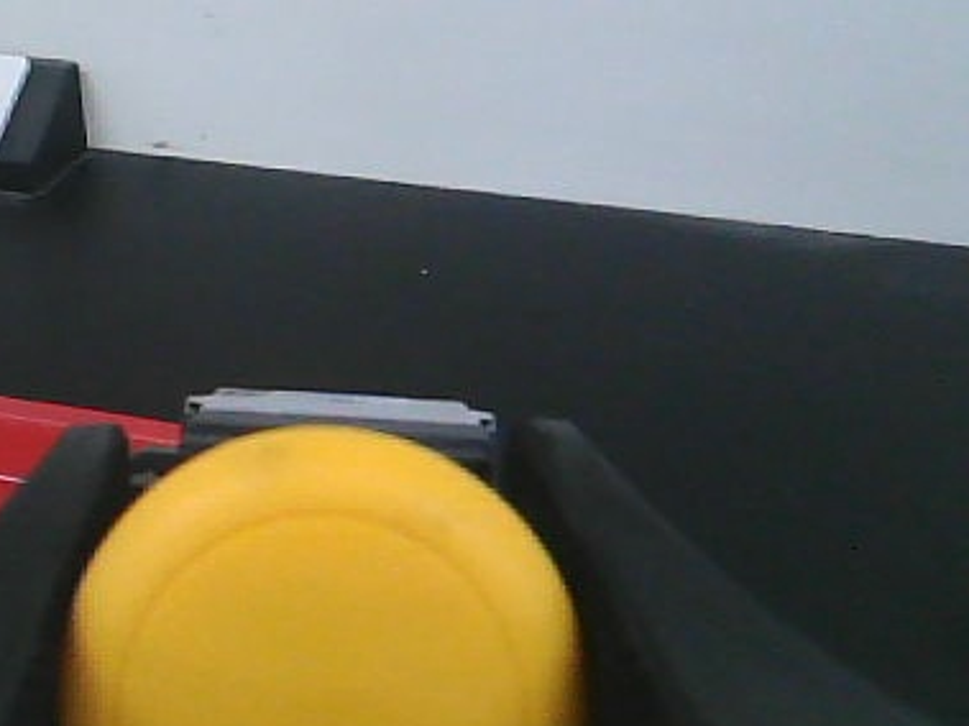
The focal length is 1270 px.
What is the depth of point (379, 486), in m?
0.095
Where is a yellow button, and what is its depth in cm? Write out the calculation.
Pixel: (325, 653)
Edges: (70, 640), (579, 640)
Apparent span = 579 - 70 = 509 px
Actual span: about 3.7 cm
Distance = focal length * actual span / apparent span = 1270 * 3.7 / 509 = 9.2 cm
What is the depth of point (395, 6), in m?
0.853
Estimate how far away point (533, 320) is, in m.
0.732
